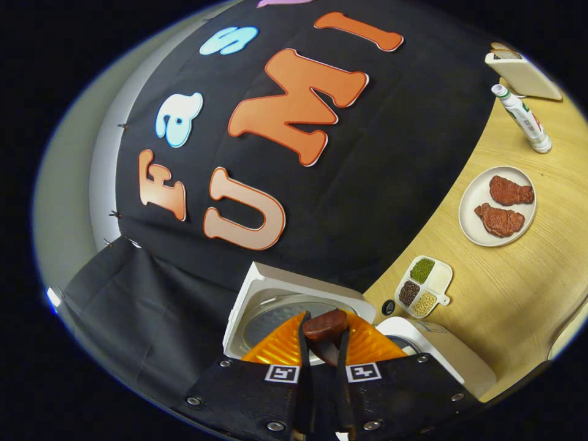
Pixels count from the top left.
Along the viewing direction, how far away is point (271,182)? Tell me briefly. In this image, the depth of point (271,182) is roughly 60.2 centimeters.
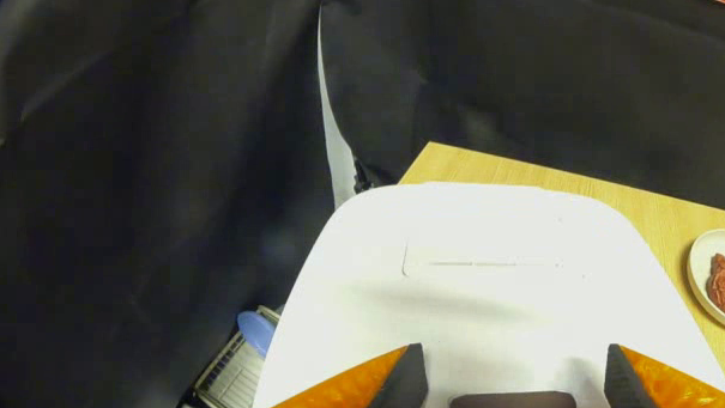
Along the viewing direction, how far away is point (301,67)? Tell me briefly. In this image, the depth of point (301,67) is roughly 81.3 centimeters.
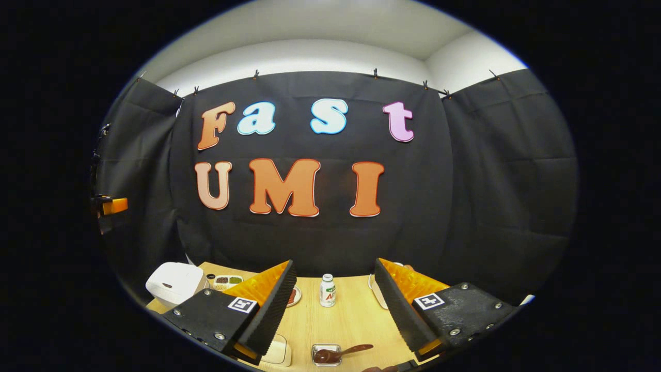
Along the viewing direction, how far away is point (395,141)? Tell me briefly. In this image, the depth of point (395,141) is roughly 80.8 centimeters.
